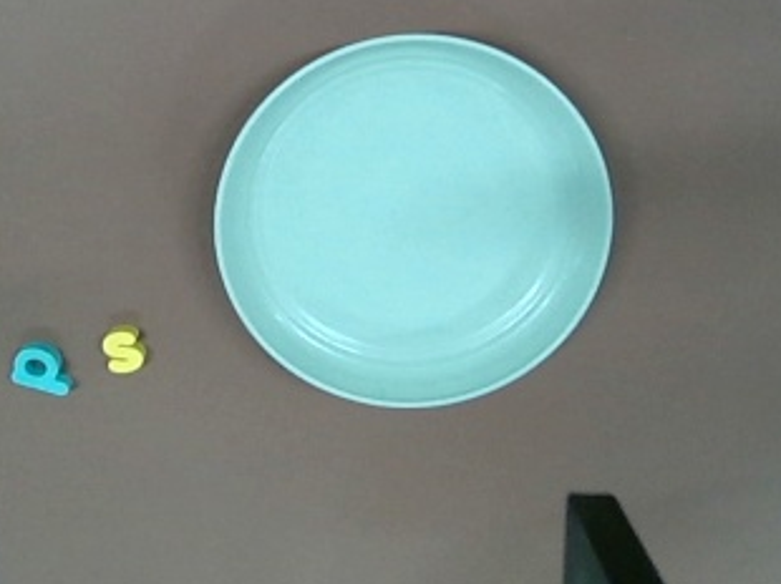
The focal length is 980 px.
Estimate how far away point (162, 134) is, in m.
0.493
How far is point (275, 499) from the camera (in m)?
0.558
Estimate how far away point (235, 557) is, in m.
0.569
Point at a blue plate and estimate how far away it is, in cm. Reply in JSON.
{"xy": [414, 195], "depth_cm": 50.0}
